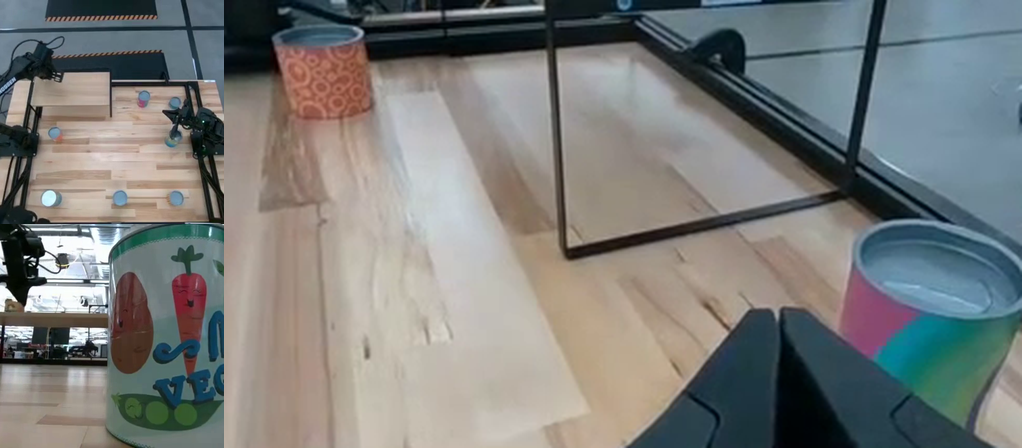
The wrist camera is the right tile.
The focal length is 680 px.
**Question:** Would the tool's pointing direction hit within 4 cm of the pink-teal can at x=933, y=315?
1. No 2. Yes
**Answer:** 1

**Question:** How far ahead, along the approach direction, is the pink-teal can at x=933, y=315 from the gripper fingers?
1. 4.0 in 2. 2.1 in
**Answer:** 1

